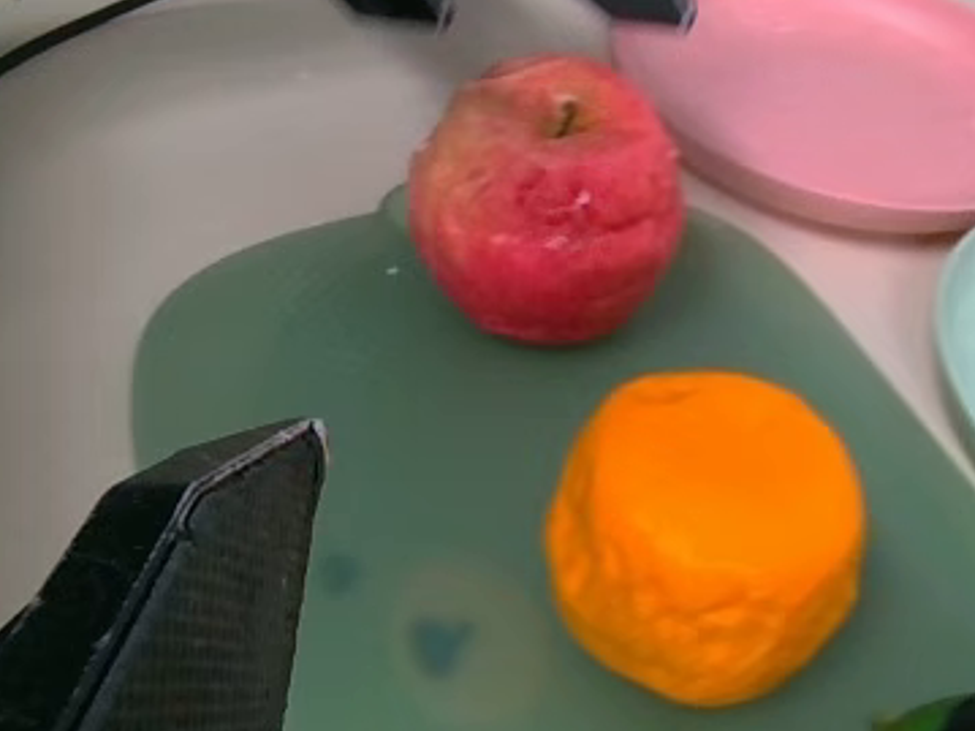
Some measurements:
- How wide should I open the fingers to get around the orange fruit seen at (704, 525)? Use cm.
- About 6.9 cm.
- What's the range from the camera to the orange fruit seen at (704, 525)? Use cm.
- About 21.3 cm.
